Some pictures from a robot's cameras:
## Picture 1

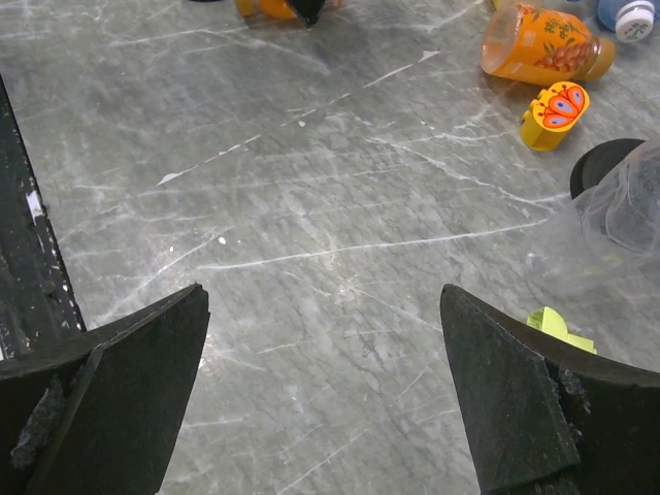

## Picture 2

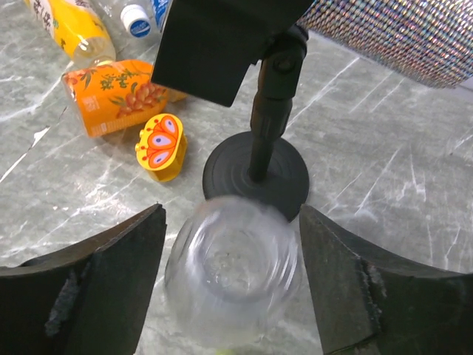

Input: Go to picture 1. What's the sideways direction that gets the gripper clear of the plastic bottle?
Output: left
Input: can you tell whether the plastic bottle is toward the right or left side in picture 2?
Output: left
